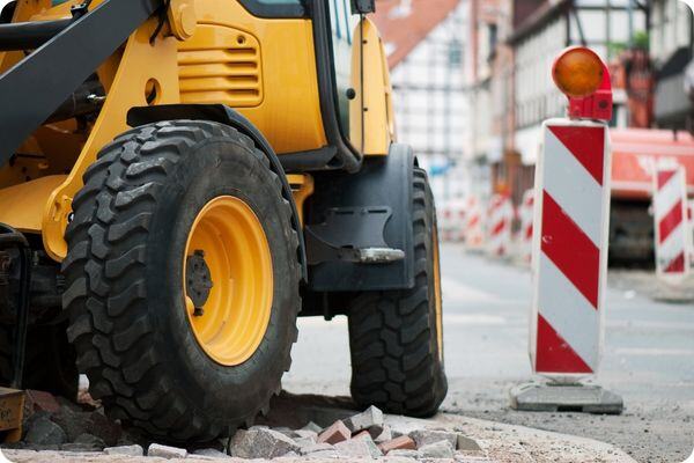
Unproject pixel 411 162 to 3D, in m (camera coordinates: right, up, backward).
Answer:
(0.30, 0.33, -10.29)

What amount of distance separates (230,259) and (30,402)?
1447mm

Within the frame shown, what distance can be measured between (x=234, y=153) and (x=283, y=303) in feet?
2.16

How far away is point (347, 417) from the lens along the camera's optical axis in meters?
9.40

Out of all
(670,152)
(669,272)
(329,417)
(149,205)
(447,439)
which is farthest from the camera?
(670,152)

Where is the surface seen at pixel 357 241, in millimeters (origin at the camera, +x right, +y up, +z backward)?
(49, -44, -9690)

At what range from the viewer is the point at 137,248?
6.60 metres

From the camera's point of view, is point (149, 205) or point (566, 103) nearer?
point (149, 205)

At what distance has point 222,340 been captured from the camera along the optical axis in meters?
7.51

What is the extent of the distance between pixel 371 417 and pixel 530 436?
91 cm

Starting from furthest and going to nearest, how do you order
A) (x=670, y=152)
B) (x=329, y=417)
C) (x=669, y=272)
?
(x=670, y=152)
(x=669, y=272)
(x=329, y=417)

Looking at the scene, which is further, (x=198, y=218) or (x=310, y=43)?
(x=310, y=43)

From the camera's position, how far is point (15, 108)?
695 centimetres

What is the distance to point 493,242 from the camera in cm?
4300

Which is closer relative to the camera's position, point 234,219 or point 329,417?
point 234,219

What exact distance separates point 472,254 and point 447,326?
91.0 feet

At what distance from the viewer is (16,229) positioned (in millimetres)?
7203

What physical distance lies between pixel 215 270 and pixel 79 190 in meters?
0.80

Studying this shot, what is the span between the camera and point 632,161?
33976 mm

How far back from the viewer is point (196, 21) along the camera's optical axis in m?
8.46

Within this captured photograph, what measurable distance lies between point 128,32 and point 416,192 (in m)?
2.79

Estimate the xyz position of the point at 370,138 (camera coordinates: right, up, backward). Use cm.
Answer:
(11, 44, -1037)

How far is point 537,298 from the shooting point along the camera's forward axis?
10881 millimetres
